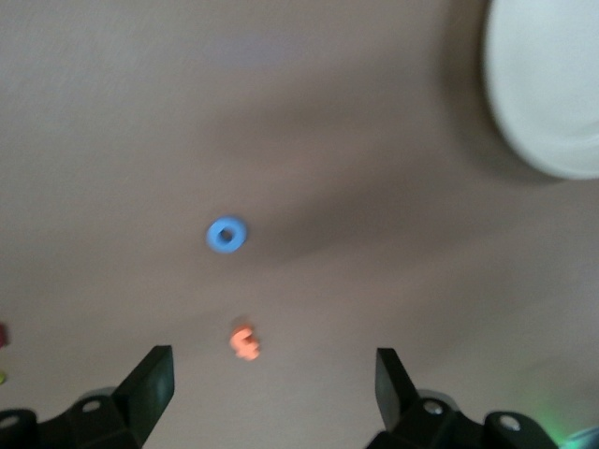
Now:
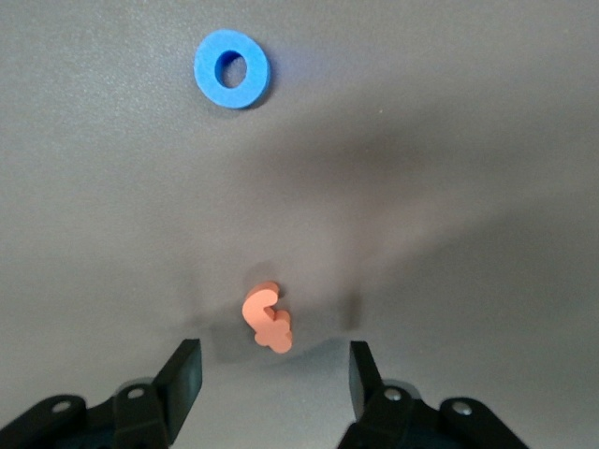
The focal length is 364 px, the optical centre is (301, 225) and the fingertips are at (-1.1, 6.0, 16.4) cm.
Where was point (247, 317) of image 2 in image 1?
[233, 344]
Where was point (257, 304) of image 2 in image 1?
[239, 337]
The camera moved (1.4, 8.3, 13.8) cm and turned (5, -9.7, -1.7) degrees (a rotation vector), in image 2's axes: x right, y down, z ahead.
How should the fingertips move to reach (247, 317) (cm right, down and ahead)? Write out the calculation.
In image 1: (233, 344)
Lens distortion: small
Without the rotation = (233, 344) rotated by (-5, 9.7, 1.7) degrees = (290, 377)
Disparity in y = 377 - 317 = 60 px
Pixels from centre = 377 - 225 = 152 px
Depth = (focal length · move down - pixels from centre · move ahead) / disparity = (364 · 8.3 - 152 · 13.8) / 60 = (3021.2 - 2097.6) / 60 = 923.6 / 60 = 15.4 cm
Right of the camera = (x - centre x) · depth / focal length = (247 - 301) · 15.4 / 364 = -2.3 cm
Down from the camera = (y - centre y) · depth / focal length = (317 - 225) · 15.4 / 364 = 3.9 cm
Offset = (right, down, depth) - fingertips = (-2.3, 3.9, 15.4) - (-1.1, 6.0, 16.4) = (-1.2, -2.1, -1.0) cm
Between the fingers? no
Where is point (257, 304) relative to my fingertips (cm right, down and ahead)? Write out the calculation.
In image 1: (239, 337)
Lens distortion: small
Without the rotation = (239, 337) rotated by (-5, 9.7, 1.7) degrees = (296, 370)
Disparity in y = 370 - 304 = 66 px
Pixels from centre = 370 - 225 = 145 px
Depth = (focal length · move down - pixels from centre · move ahead) / disparity = (364 · 8.3 - 145 · 13.8) / 66 = (3021.2 - 2001) / 66 = 1020.2 / 66 = 15.5 cm
Right of the camera = (x - centre x) · depth / focal length = (257 - 301) · 15.5 / 364 = -1.9 cm
Down from the camera = (y - centre y) · depth / focal length = (304 - 225) · 15.5 / 364 = 3.4 cm
Offset = (right, down, depth) - fingertips = (-1.9, 3.4, 15.5) - (-1.1, 6.0, 16.4) = (-0.8, -2.6, -0.9) cm
Between the fingers? no
